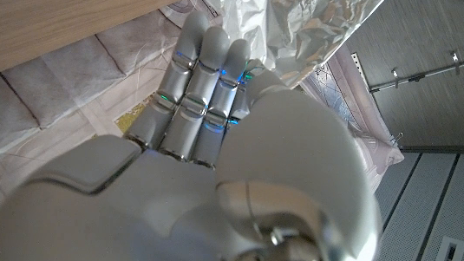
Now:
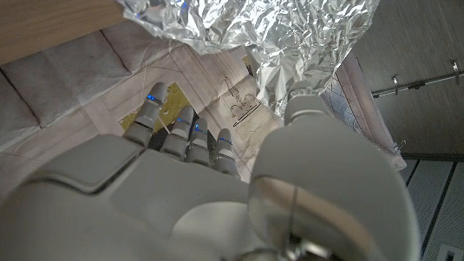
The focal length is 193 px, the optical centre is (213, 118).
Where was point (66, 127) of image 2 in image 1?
[64, 128]
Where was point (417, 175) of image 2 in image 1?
[419, 168]
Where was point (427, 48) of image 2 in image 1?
[426, 39]
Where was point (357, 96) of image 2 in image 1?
[352, 90]
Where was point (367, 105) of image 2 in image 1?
[362, 99]
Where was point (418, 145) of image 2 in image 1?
[420, 138]
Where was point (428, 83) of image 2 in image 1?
[428, 75]
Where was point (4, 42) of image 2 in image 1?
[3, 49]
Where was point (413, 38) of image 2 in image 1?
[411, 30]
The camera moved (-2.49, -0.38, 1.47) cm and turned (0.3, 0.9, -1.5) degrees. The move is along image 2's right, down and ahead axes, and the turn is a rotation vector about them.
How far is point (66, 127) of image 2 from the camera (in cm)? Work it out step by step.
In image 1: (64, 128)
Lens distortion: small
With the camera's turn undone = (64, 128) rotated by (-0.3, -0.9, 1.5) degrees = (59, 125)
Parallax in x = 59 - 66 = -7 px, too small to triangulate
Depth by eye ≈ 37.0 cm
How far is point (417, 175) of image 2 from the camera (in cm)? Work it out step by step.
In image 1: (419, 168)
Lens distortion: small
With the camera's turn undone = (419, 168) rotated by (-0.3, -0.9, 1.5) degrees = (412, 174)
Parallax in x = 412 - 417 = -5 px, too small to triangulate
Depth by eye ≈ 150.1 cm
